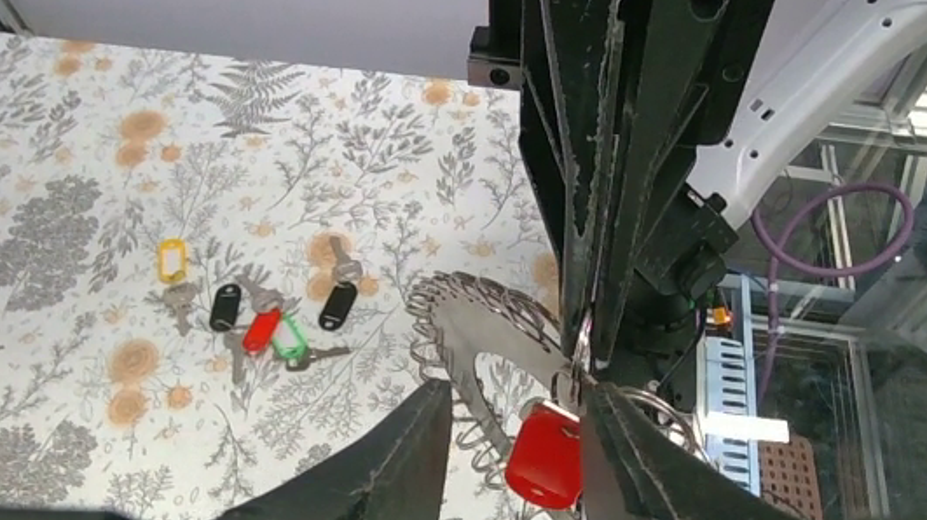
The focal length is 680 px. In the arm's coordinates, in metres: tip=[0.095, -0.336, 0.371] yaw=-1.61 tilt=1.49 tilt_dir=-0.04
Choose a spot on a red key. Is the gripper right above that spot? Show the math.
Red key: pixel (543, 461)
Going straight down, the gripper lands at: (506, 479)
Offset right in the image: about 0.009 m
Offset up in the image: about 0.002 m
Image right, in the arm's axes = (cos(yaw), sin(yaw)) = (cos(-1.61), sin(-1.61)) = (-0.039, -0.999)
Image up, in the arm's axes = (-sin(yaw), cos(yaw)) = (0.999, -0.039)
Move = offset right * image right + offset up * image up = 0.009 * (-0.039, -0.999) + 0.002 * (0.999, -0.039) = (0.002, -0.009) m
Goal = tip + move = (0.095, -0.336) + (0.002, -0.009) = (0.097, -0.345) m
Distance to move = sqrt(0.002^2 + (-0.009)^2) = 0.009 m
Lined up (within 0.02 m)? 0.009 < 0.02, so yes
